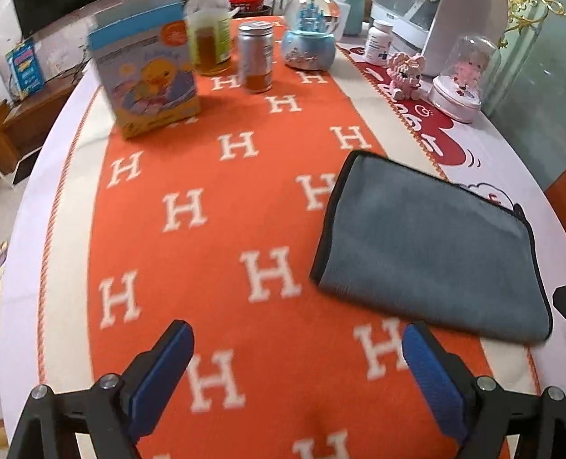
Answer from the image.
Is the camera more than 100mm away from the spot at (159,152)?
yes

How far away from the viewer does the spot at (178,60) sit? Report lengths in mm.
287

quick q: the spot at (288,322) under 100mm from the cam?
no

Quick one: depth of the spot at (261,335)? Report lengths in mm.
221

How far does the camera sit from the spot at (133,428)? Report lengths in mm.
57

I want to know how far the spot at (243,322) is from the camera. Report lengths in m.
0.226

